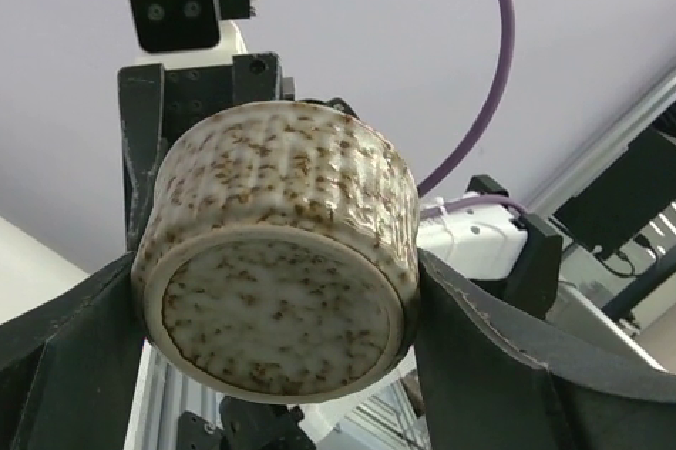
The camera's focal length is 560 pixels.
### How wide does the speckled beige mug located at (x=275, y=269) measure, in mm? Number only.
59

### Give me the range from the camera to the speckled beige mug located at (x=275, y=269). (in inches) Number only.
4.5

